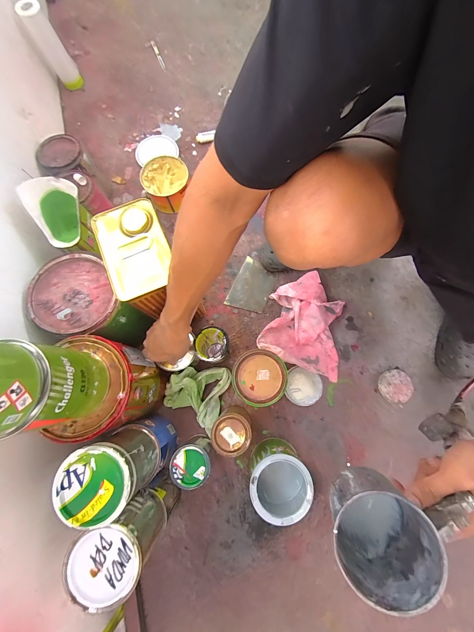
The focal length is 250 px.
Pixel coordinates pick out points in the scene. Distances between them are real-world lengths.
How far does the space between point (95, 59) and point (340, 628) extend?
1.707 meters

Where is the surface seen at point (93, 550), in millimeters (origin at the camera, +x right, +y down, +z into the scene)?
(-196, 326, 353)

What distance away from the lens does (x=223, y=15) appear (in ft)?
3.010

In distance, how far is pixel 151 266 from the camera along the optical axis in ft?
1.339

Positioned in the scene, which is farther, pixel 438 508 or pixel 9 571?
pixel 9 571

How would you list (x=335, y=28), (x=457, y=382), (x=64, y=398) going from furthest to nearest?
(x=457, y=382) > (x=64, y=398) > (x=335, y=28)

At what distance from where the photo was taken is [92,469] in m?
0.355

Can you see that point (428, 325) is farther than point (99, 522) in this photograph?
Yes

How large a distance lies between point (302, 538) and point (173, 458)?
33.5cm

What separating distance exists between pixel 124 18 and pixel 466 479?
60.02 inches

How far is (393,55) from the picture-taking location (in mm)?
146

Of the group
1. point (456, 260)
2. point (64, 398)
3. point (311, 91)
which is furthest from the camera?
point (64, 398)

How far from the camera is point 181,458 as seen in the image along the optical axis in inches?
18.76

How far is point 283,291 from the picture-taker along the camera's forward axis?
24.05 inches

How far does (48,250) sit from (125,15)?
981mm

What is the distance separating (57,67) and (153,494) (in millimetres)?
1215

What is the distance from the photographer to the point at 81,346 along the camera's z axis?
43.3cm

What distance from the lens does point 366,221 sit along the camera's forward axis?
22.4 centimetres

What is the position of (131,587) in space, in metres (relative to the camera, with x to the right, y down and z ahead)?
(-0.138, 0.362, 0.335)

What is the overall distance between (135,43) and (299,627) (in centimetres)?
169.1

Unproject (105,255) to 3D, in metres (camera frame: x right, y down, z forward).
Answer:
(-0.210, -0.097, 0.422)

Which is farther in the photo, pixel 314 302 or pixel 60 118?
pixel 60 118

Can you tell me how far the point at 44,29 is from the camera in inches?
30.04
